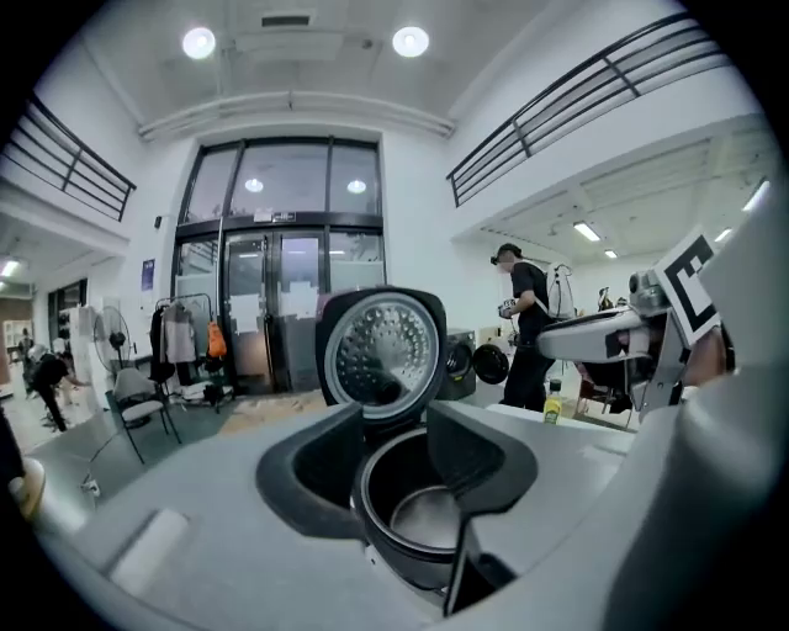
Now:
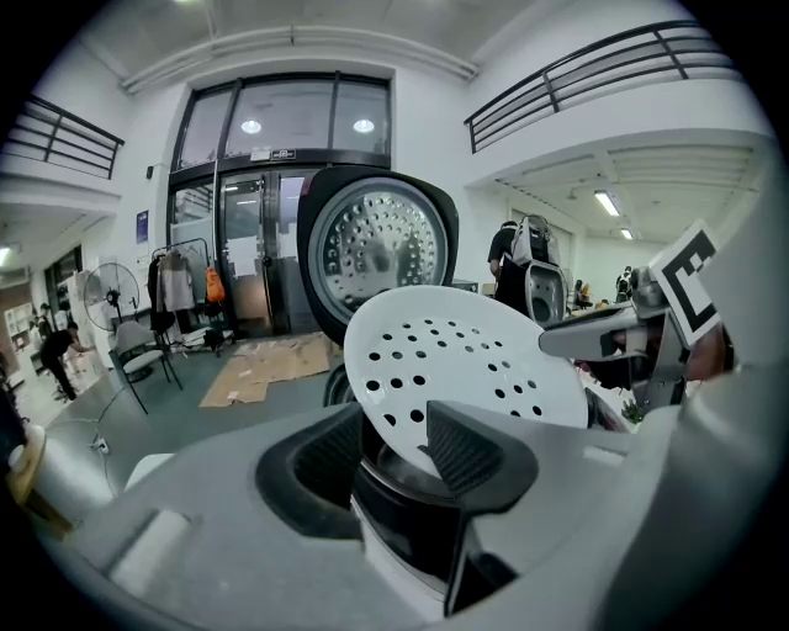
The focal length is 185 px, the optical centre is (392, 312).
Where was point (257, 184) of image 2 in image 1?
[259, 242]
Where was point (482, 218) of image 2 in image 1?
[470, 267]
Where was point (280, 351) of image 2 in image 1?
[281, 411]
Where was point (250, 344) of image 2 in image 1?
[250, 401]
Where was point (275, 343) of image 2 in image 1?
[276, 401]
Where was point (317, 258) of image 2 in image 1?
[331, 367]
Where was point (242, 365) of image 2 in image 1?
[242, 423]
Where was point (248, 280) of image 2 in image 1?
[249, 337]
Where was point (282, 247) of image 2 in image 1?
[283, 305]
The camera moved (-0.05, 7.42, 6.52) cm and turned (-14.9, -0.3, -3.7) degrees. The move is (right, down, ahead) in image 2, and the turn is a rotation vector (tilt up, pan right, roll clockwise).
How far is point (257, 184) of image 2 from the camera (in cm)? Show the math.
Match in image 1: (259, 242)
Lens distortion: too large to triangulate
Estimated depth ≈ 192.1 cm
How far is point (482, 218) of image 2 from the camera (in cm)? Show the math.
Match in image 1: (470, 267)
Lens distortion: too large to triangulate
Estimated depth ≈ 282.6 cm
